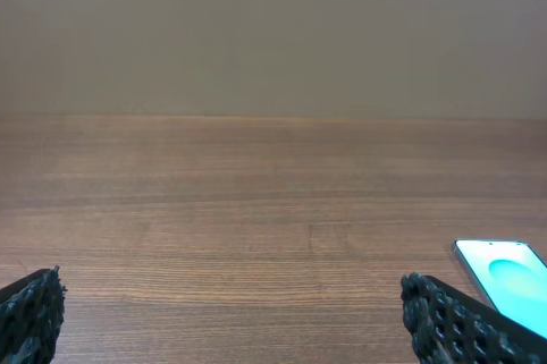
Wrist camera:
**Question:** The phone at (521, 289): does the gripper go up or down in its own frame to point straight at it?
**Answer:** Down.

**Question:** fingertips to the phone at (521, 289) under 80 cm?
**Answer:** Yes.

